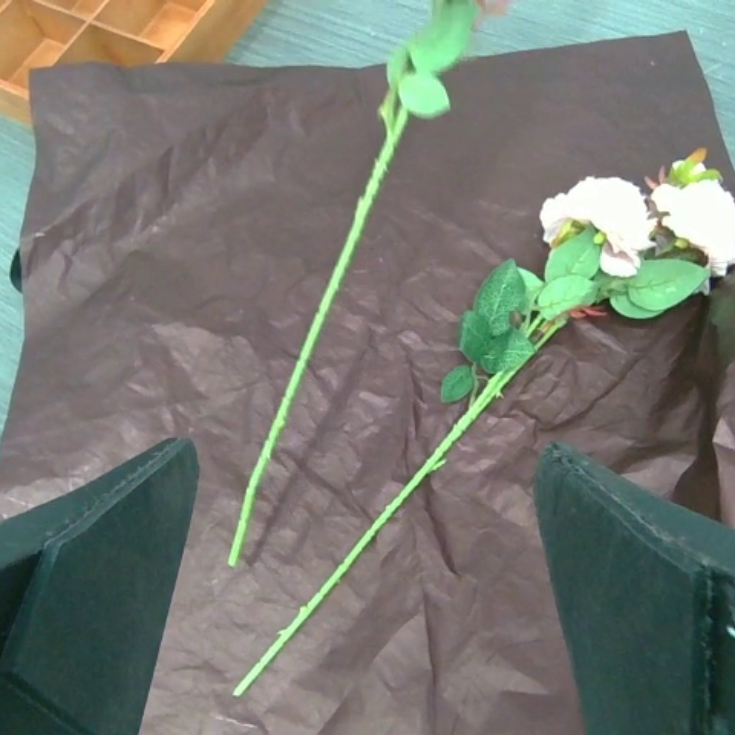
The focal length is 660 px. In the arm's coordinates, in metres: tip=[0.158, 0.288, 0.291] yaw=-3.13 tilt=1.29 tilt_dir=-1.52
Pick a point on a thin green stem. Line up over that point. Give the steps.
Thin green stem: pixel (235, 552)
Going straight down, the gripper lands at: (421, 585)
Offset right in the picture ≈ -0.116 m
Offset up in the picture ≈ 0.022 m
Picture right, in the arm's axes = (cos(yaw), sin(yaw)) = (cos(-3.13), sin(-3.13)) = (-1.000, -0.012)
Picture up, in the arm's axes = (-sin(yaw), cos(yaw)) = (0.012, -1.000)
Move = offset right × picture right + offset up × picture up = -0.116 × (-1.000, -0.012) + 0.022 × (0.012, -1.000) = (0.116, -0.021) m
Target = tip + move = (0.158, 0.288) + (0.116, -0.021) = (0.274, 0.267) m
Distance to move = √(0.116² + (-0.021)²) = 0.118 m
Lined up already (within 0.02 m)? 0.118 ≥ 0.02, so no
